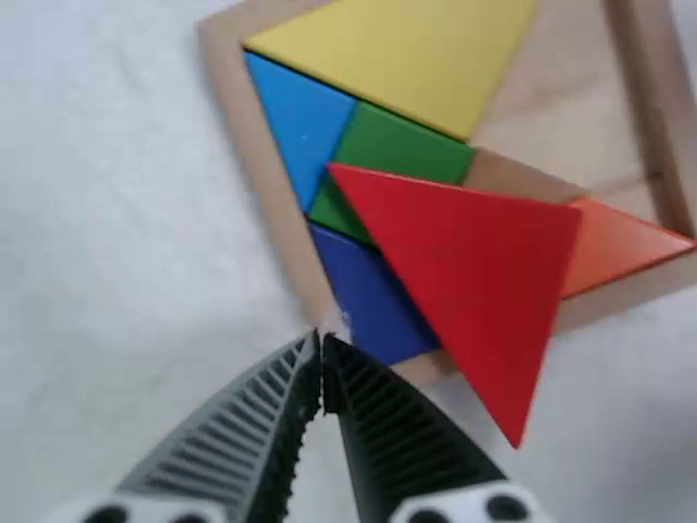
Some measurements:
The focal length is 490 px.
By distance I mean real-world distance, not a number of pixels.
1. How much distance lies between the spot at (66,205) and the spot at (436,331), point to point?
Approximately 11.1cm
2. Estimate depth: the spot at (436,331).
Approximately 14.0cm
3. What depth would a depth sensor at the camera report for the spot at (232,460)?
Approximately 8.9cm
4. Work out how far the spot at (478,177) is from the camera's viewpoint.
Approximately 13.7cm
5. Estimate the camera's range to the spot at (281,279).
Approximately 14.7cm
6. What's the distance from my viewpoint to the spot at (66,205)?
Approximately 14.2cm
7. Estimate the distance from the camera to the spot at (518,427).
Approximately 14.3cm
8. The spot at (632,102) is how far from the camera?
Approximately 13.5cm
